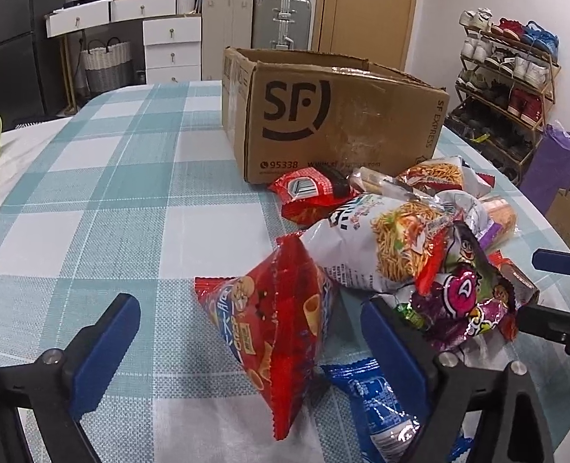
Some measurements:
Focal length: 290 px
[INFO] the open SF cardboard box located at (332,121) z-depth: 27.3 centimetres
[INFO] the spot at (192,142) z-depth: 37.1 centimetres
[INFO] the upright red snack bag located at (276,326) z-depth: 10.7 centimetres
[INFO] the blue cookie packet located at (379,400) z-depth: 11.9 centimetres
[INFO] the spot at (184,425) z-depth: 12.1 centimetres
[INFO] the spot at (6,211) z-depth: 21.1 centimetres
